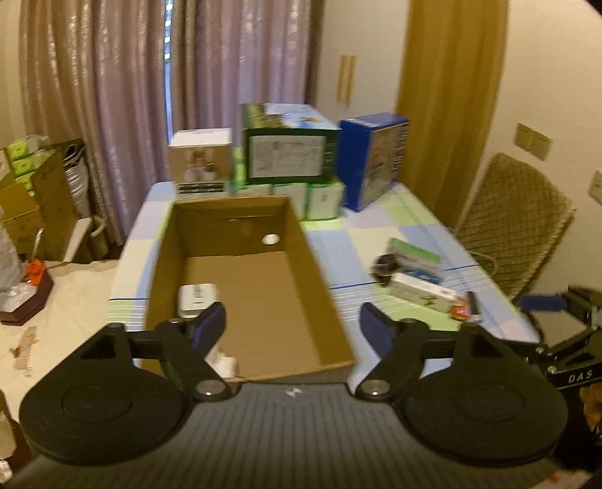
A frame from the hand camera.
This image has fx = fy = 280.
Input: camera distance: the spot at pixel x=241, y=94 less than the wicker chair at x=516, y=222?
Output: No.
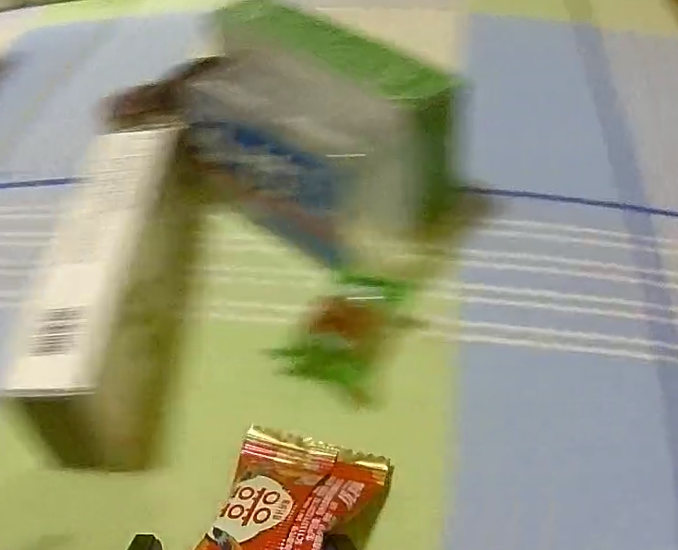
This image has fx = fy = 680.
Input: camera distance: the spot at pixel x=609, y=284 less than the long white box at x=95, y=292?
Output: No.
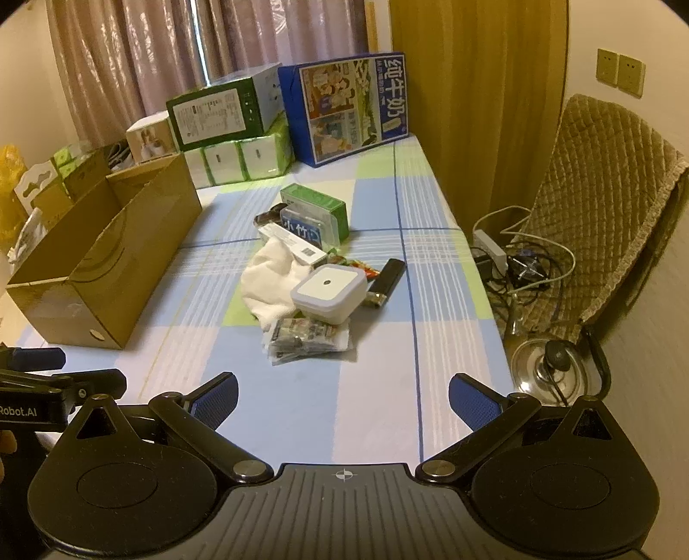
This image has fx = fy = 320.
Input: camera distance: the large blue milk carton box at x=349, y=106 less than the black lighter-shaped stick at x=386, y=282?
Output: No.
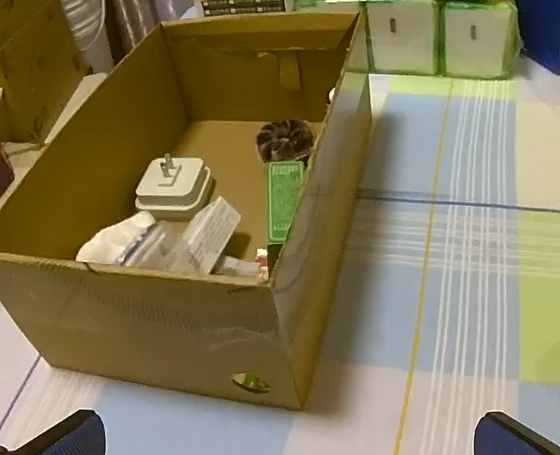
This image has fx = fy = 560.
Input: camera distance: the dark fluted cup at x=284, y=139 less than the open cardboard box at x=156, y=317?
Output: No.
